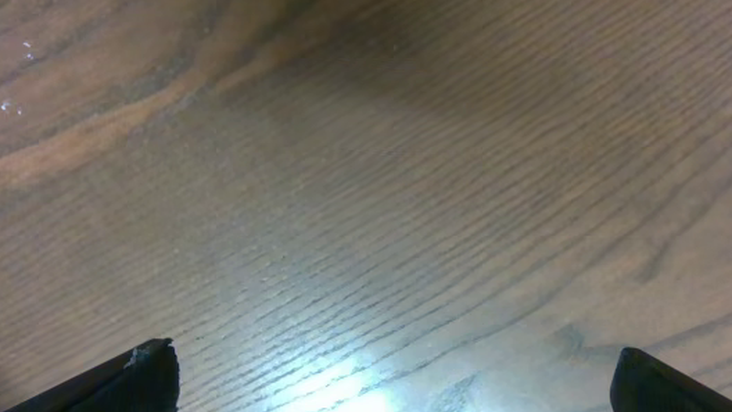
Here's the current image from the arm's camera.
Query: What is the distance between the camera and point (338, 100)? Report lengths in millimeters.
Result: approx. 213 millimetres
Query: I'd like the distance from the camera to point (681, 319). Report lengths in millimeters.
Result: approx. 224 millimetres
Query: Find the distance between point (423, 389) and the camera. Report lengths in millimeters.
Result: approx. 226 millimetres
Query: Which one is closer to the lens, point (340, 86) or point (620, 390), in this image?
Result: point (620, 390)
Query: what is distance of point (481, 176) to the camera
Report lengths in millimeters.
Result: approx. 217 millimetres
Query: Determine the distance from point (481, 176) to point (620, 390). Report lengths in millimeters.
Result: approx. 139 millimetres
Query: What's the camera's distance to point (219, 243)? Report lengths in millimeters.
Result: approx. 219 millimetres
